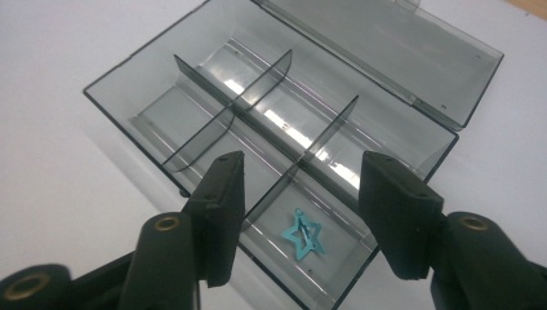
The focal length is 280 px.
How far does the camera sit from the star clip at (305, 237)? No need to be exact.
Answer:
17cm
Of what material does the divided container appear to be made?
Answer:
Transparent grey plastic
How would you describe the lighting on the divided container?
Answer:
The lighting is fairly soft, with bright reflections visible inside the container.
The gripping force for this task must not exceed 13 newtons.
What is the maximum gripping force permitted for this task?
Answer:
13 newtons
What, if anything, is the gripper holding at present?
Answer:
The gripper does not appear to be holding anything.
